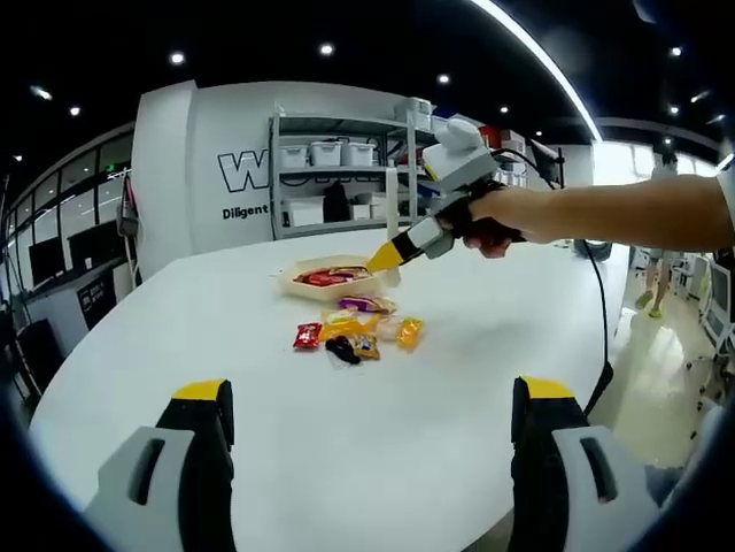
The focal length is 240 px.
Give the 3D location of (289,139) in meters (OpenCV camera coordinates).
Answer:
(-0.946, -1.556, 2.366)

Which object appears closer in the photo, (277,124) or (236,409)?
(236,409)

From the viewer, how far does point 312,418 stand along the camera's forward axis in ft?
0.540

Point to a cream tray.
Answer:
[292,281]

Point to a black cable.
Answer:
(604, 313)

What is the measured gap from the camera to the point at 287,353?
0.250 meters

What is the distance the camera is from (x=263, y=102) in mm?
2122

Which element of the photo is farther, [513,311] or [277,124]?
[277,124]

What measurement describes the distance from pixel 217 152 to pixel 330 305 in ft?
8.876

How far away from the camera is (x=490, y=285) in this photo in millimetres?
423

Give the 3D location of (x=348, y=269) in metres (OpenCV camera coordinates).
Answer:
(-0.048, -0.011, 0.492)

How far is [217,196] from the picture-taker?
2150mm

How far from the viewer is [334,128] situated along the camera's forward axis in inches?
95.49

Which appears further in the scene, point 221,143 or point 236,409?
point 221,143

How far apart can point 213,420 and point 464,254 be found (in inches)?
27.47

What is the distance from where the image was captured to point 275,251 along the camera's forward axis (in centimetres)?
83.3

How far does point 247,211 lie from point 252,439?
2715mm

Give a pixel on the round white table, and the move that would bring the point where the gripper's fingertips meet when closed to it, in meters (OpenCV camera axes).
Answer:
[172, 345], offset (-0.273, 0.047, 0.115)

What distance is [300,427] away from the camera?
15.4 cm

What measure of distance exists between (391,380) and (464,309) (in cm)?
18.2
